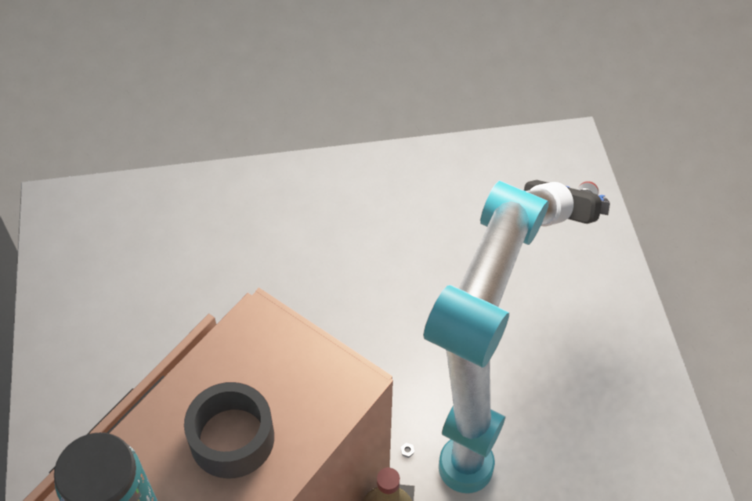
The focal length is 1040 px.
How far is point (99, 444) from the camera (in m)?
1.065
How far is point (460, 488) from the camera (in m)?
1.629
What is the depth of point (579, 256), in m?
1.913
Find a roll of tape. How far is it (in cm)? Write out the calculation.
Location: (218, 404)
Edge pixels: (218, 383), (241, 476)
Size in the image = sqrt((241 - 218)**2 + (476 - 383)**2) = 96 px
Real size ~ 11.0 cm
Depth = focal length * real size / size in the image = 1040 * 11.0 / 96 = 119.2 cm
